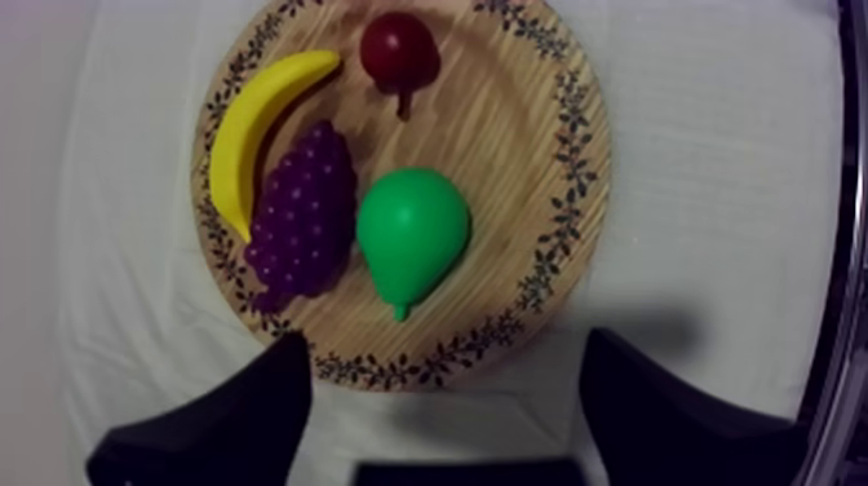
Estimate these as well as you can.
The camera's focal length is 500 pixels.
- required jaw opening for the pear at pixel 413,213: 72 mm.
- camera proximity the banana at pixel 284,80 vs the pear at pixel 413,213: The pear.
